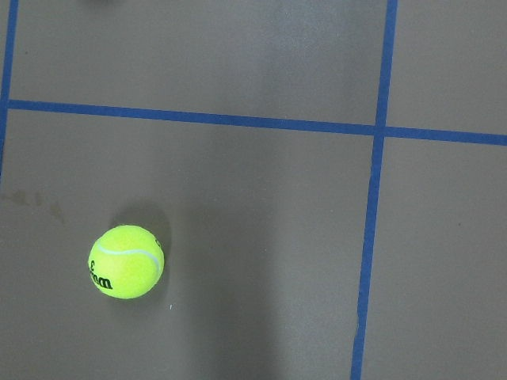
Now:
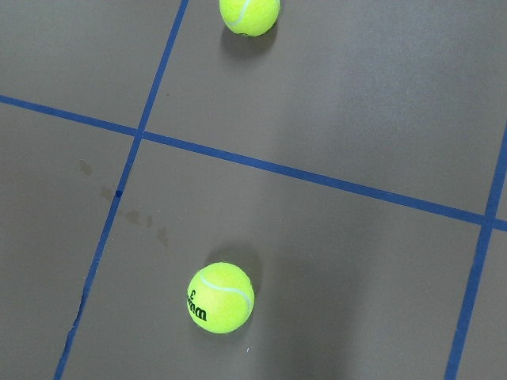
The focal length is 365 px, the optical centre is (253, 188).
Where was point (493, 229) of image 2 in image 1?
[385, 137]
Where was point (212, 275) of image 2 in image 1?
[109, 240]
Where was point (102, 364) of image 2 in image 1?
[24, 357]
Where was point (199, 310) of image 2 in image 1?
[102, 280]
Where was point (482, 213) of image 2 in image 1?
[373, 123]
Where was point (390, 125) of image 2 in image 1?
[273, 48]
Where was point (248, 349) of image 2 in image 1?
[171, 306]
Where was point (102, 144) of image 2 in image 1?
out of view
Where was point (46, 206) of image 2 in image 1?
out of view
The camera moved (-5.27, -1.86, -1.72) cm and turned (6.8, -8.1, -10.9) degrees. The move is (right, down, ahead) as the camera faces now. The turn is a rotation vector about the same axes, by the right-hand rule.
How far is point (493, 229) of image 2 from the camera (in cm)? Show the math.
In image 1: (385, 137)
Lens distortion: small
Without the rotation = (385, 137) rotated by (-6.8, 8.1, 10.9) degrees = (449, 211)
Parallax in x = 449 - 493 = -44 px
Pixels from centre = 449 - 253 = 196 px
Depth = (focal length * move right - pixels from centre * move ahead) / parallax = (365 * (-5.27) - 196 * (-1.72)) / (-44) = (-1923.55 - (-337.12)) / (-44) = -1586.43 / (-44) = 36.1 cm
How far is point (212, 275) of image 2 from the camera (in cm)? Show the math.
In image 1: (109, 240)
Lens distortion: small
Without the rotation = (109, 240) rotated by (-6.8, 8.1, 10.9) degrees = (153, 259)
Parallax in x = 153 - 212 = -59 px
Pixels from centre = 153 - 253 = -100 px
Depth = (focal length * move right - pixels from centre * move ahead) / parallax = (365 * (-5.27) - (-100) * (-1.72)) / (-59) = (-1923.55 - 172) / (-59) = -2095.55 / (-59) = 35.5 cm
